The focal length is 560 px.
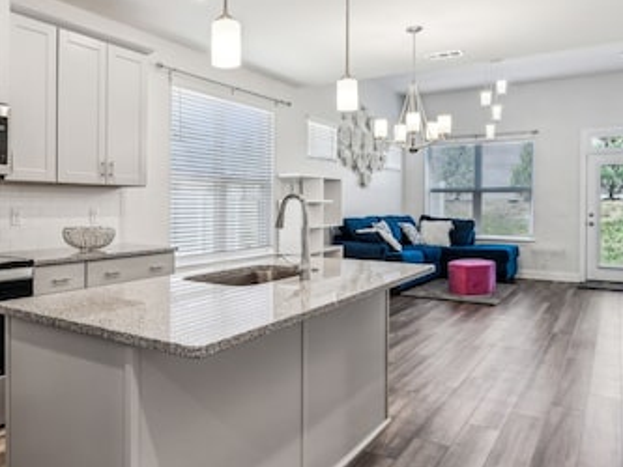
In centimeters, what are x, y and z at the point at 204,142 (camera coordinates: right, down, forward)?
(-105, -89, 536)

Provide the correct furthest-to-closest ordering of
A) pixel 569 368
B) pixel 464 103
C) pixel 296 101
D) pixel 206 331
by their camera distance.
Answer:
pixel 464 103
pixel 296 101
pixel 569 368
pixel 206 331

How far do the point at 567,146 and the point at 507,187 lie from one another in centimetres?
107

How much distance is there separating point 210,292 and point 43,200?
7.51 feet

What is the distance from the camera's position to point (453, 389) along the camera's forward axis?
3.95m

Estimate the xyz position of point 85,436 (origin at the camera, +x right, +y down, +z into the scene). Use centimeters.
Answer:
(-66, 59, 159)

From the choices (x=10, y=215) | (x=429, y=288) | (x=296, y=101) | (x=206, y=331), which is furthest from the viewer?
(x=429, y=288)

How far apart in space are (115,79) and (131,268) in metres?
1.39

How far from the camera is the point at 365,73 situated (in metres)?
6.43

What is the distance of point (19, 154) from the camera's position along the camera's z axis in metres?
3.33

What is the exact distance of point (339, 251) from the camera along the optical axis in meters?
7.05

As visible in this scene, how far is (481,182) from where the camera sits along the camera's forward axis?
10068mm

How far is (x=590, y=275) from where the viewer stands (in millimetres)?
9377

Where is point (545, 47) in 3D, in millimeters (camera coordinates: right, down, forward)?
(2154, -1761, 5578)

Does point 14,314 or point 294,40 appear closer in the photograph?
point 14,314

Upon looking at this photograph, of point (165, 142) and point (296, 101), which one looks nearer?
point (165, 142)

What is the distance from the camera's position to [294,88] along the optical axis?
22.4 ft

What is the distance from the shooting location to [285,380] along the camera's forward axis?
2.26 meters

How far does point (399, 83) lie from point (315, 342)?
7612 millimetres

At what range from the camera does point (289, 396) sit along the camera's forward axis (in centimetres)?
229

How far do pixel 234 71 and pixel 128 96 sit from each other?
1835mm

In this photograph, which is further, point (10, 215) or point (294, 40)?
point (294, 40)

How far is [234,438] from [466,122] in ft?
29.0
